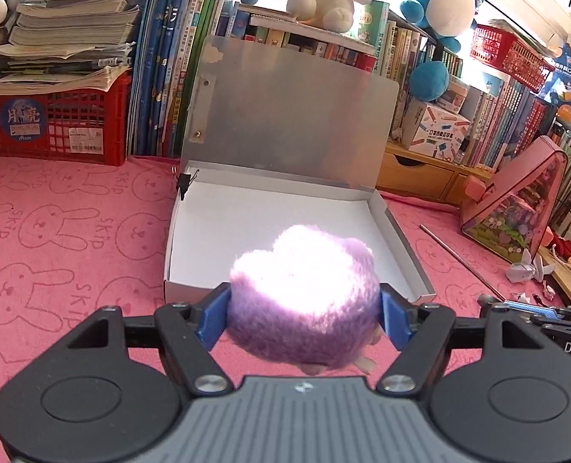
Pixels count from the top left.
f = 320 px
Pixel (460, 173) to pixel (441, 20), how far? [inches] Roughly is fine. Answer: ~13 inches.
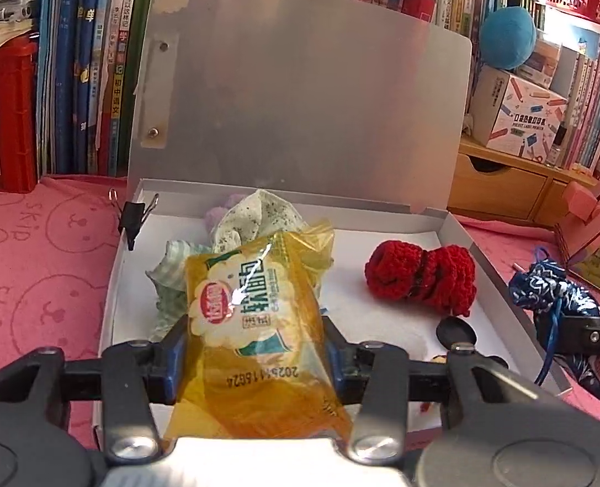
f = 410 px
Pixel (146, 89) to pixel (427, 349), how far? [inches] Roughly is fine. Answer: ~12 inches.
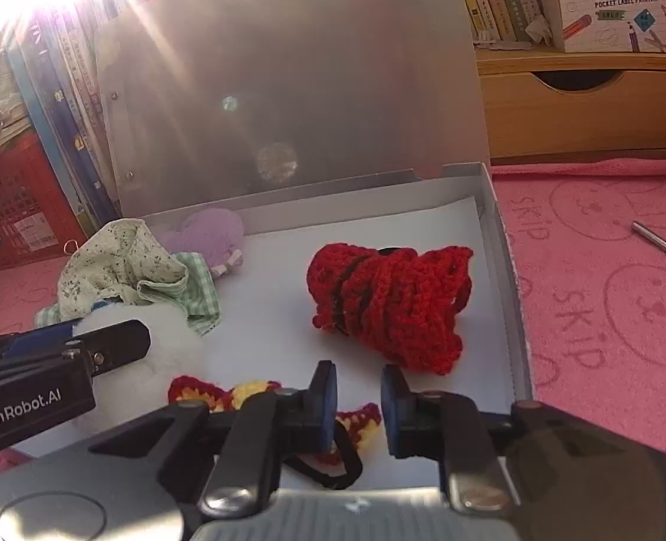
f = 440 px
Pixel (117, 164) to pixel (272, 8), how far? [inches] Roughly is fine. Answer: ~8 inches.
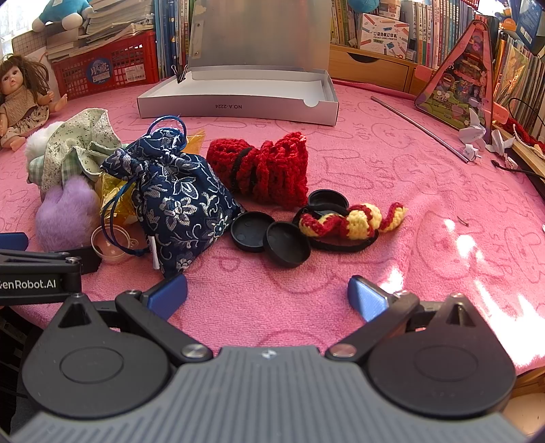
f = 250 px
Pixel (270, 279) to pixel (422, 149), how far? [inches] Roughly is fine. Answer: ~11 inches.
